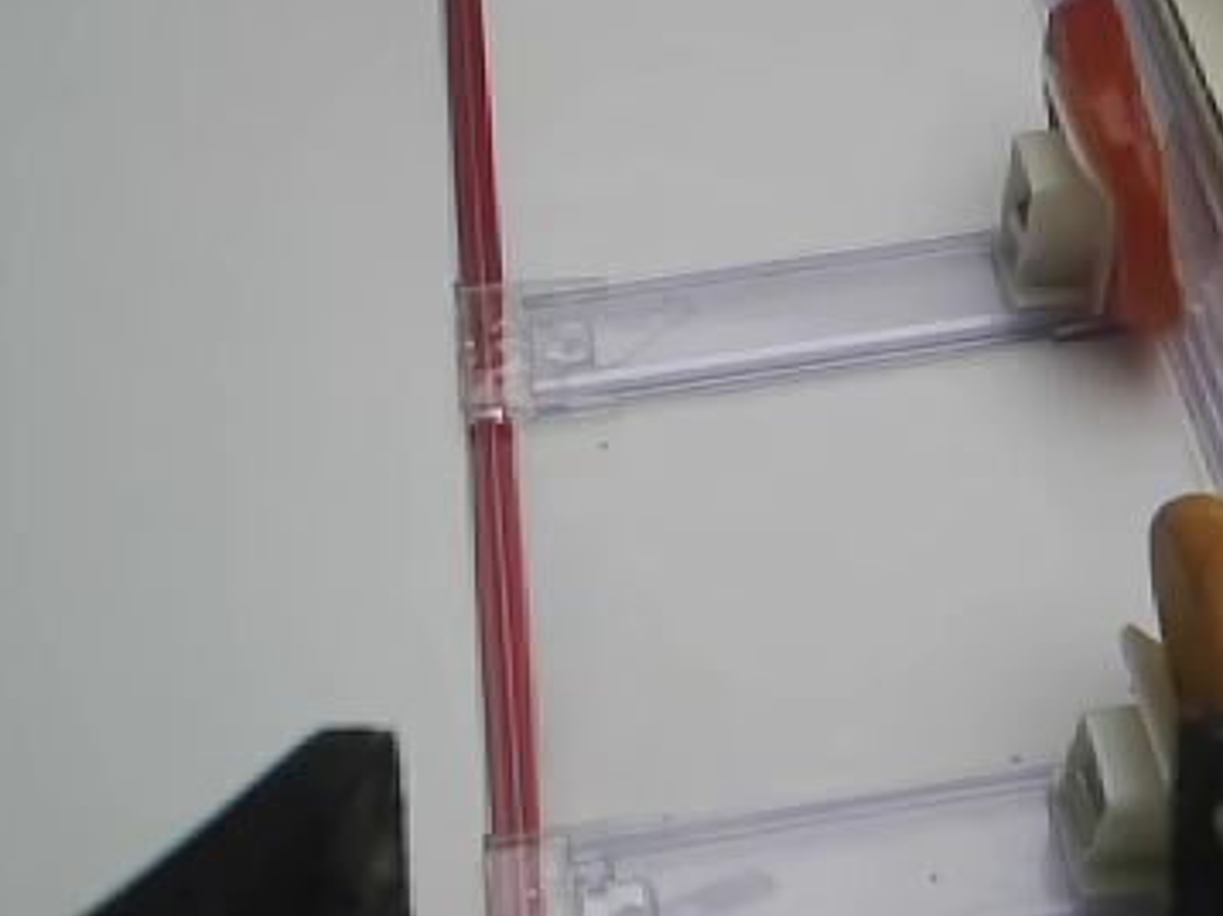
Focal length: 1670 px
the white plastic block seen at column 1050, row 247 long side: 1.7 inches
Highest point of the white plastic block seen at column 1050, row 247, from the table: 1.8 inches
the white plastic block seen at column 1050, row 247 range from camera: 15.1 inches
